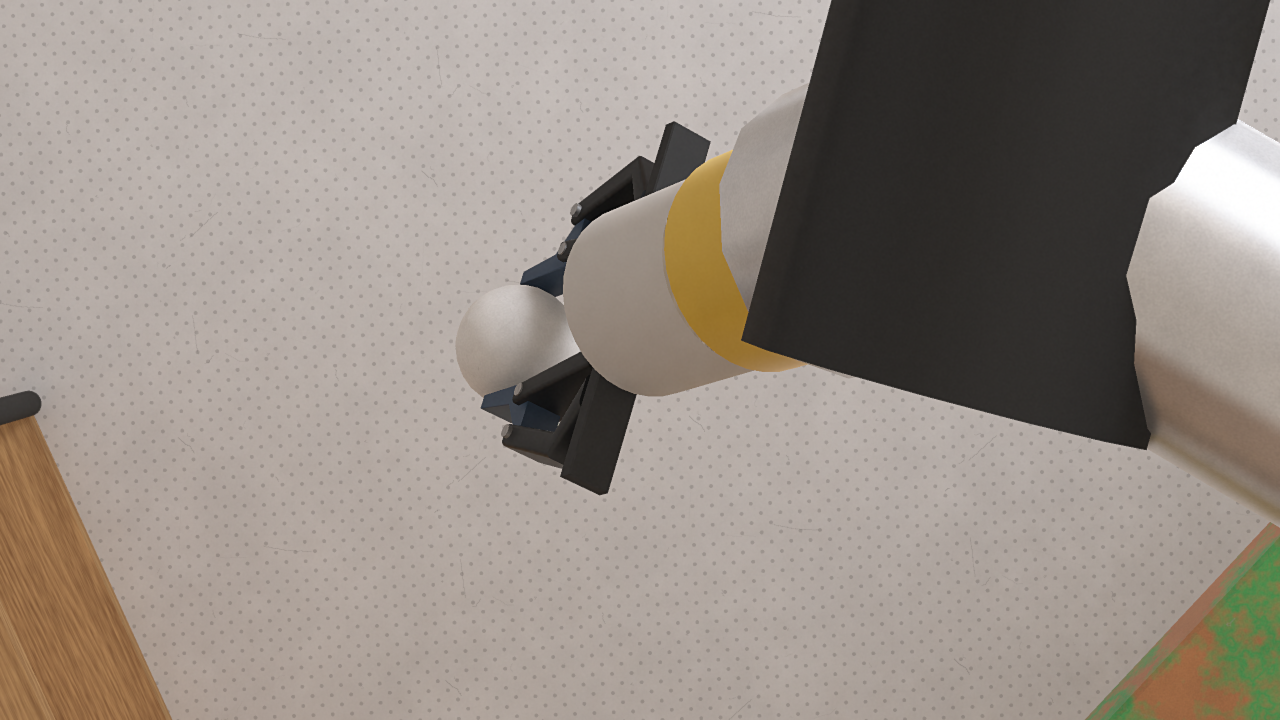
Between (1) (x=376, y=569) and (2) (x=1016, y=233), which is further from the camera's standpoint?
(1) (x=376, y=569)

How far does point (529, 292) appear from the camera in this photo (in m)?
0.834

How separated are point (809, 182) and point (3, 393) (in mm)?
1248

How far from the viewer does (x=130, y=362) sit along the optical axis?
1.750 metres

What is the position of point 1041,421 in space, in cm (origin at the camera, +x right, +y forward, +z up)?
(9.6, 58.3, -1.5)

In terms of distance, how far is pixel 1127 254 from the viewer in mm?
586

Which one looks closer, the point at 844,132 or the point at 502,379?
the point at 844,132

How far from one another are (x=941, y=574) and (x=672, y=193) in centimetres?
107.3

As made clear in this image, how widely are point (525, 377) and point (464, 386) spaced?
92.9 cm

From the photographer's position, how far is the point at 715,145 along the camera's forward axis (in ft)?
5.712

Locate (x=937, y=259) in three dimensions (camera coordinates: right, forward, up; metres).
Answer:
(0.071, 0.581, 0.024)

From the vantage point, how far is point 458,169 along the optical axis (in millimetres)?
1742

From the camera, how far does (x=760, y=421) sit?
1.751m

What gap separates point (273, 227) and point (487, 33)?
0.206 metres

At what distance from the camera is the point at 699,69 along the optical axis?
173.8 cm

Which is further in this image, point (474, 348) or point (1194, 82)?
point (474, 348)

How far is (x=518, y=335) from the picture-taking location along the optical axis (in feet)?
2.699

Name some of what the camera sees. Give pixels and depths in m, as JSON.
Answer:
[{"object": "ball", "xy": [512, 337], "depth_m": 0.823}]
